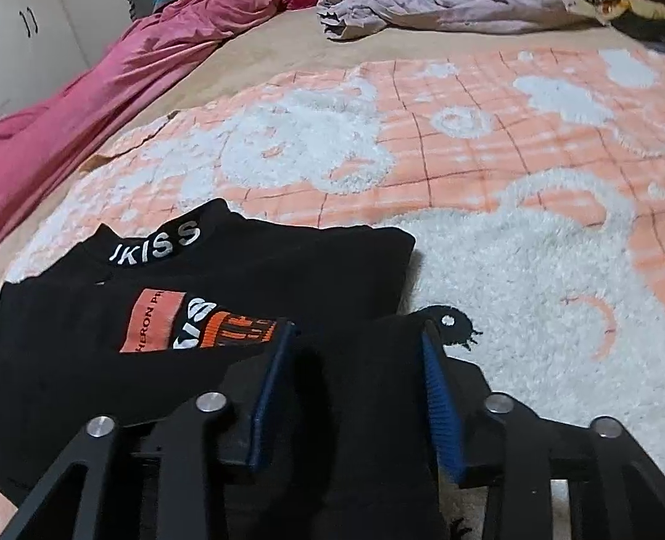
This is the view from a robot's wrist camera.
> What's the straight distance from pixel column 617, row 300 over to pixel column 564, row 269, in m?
Roughly 0.037 m.
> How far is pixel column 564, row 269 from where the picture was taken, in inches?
Roughly 7.2 in.
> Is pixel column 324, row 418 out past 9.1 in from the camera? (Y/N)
N.
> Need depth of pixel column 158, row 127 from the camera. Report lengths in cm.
Roughly 55.8 cm.
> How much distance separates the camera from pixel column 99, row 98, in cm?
Roughly 65.7 cm.
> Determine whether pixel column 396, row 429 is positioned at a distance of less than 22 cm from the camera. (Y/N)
Y.
